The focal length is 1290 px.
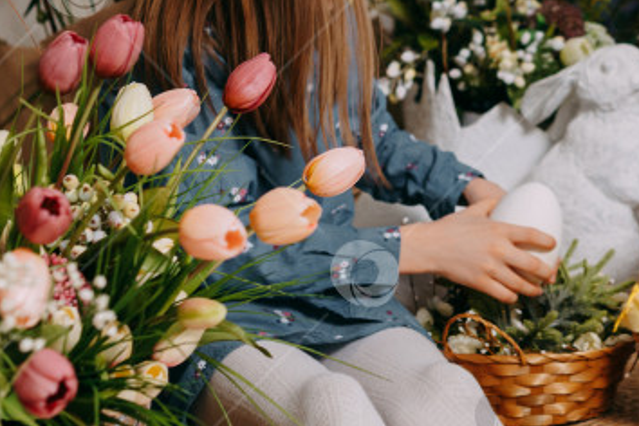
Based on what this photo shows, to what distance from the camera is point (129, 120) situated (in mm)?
874

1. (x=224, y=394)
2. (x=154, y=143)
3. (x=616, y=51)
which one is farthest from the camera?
(x=616, y=51)

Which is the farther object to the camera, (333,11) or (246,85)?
(333,11)

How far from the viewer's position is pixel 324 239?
1282 millimetres

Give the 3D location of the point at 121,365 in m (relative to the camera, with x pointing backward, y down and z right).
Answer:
(-0.88, 0.10, -0.13)

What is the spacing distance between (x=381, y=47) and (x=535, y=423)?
1.92ft

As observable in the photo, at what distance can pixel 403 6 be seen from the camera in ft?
5.46

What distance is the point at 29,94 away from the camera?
1441mm

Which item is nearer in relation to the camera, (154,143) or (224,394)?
(154,143)

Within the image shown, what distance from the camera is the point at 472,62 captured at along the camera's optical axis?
1.66m

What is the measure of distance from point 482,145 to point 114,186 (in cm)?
82

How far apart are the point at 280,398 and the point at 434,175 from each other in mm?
455

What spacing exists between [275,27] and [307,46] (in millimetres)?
39

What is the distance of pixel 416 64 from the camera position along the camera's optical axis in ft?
5.59

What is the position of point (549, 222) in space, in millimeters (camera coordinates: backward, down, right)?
(-1398, 11, 253)

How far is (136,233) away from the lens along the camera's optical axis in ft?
2.90

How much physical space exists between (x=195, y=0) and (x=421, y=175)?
35 cm

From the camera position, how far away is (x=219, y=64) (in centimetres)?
132

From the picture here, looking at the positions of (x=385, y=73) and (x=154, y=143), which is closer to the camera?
(x=154, y=143)

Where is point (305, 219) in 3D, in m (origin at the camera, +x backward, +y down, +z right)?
(-0.82, 0.00, -0.01)

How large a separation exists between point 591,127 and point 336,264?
44 centimetres

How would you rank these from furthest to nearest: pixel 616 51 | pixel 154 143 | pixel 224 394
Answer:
pixel 616 51
pixel 224 394
pixel 154 143

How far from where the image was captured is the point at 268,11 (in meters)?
1.31
